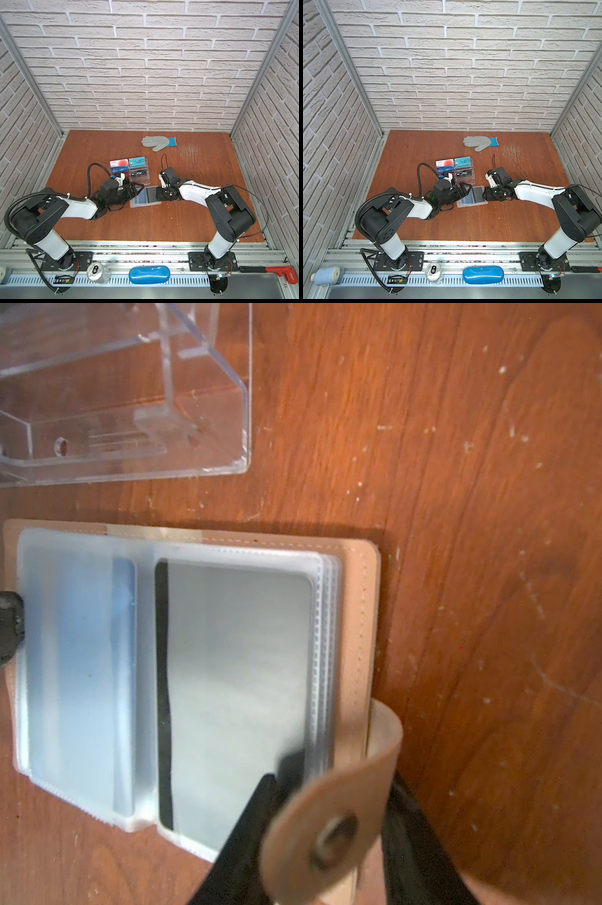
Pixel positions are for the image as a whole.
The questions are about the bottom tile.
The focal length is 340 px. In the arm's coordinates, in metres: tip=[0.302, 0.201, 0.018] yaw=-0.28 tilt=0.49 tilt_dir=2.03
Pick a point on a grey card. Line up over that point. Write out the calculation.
Grey card: pixel (238, 669)
Spot straight below the gripper: (325, 790)
Gap right in the image ≈ -0.025 m
Gap up in the image ≈ 0.030 m
Image right, in the arm's axes = (cos(yaw), sin(yaw)) = (cos(-0.28), sin(-0.28)) = (0.961, -0.276)
Image up, in the arm's axes = (-sin(yaw), cos(yaw)) = (0.276, 0.961)
Move = gap right × image right + gap up × image up = -0.025 × (0.961, -0.276) + 0.030 × (0.276, 0.961) = (-0.016, 0.036) m
New position = tip + move = (0.302, 0.201) + (-0.016, 0.036) = (0.286, 0.237) m
Length of the move = √((-0.016)² + 0.036²) = 0.039 m
Lined up to begin with (within 0.02 m)? 0.039 ≥ 0.02, so no
